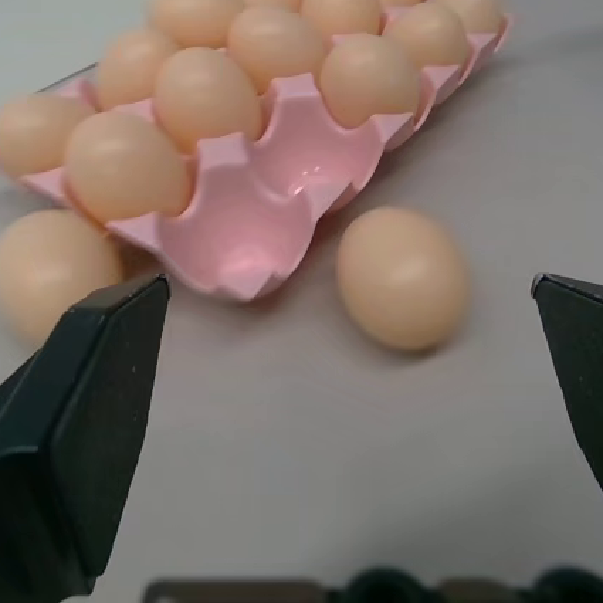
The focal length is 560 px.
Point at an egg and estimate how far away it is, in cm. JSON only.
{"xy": [402, 268], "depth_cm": 15.9}
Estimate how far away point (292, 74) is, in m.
0.222
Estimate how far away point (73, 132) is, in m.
0.200
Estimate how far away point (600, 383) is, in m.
0.083
